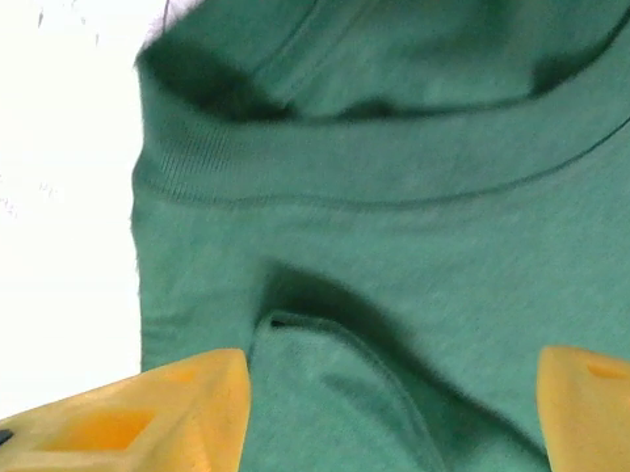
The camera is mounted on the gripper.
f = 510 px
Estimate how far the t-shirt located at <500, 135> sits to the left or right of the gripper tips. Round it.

right: 3cm

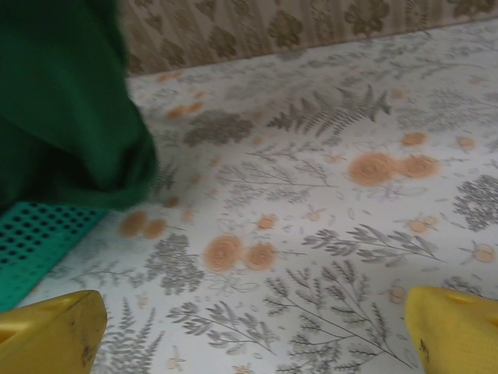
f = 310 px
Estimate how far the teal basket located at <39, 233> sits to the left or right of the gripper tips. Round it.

left: 25cm

